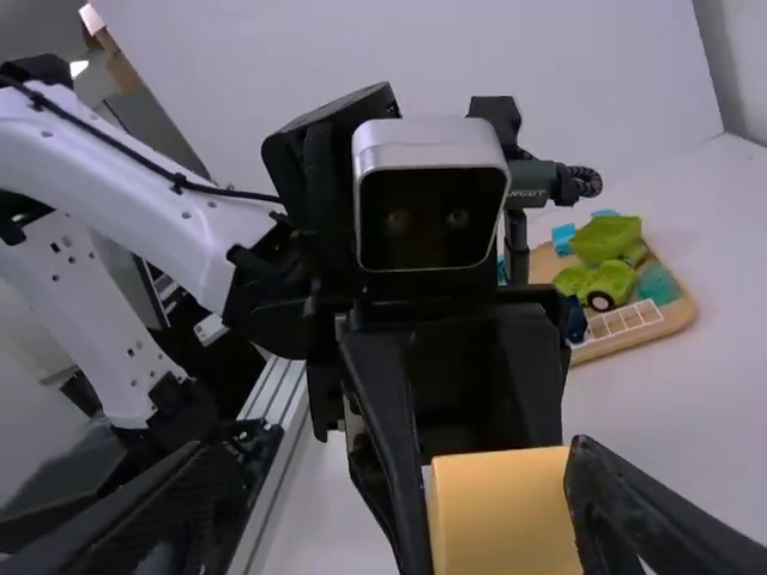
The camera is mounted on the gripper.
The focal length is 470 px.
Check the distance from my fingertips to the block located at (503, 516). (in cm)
~2.6 centimeters.
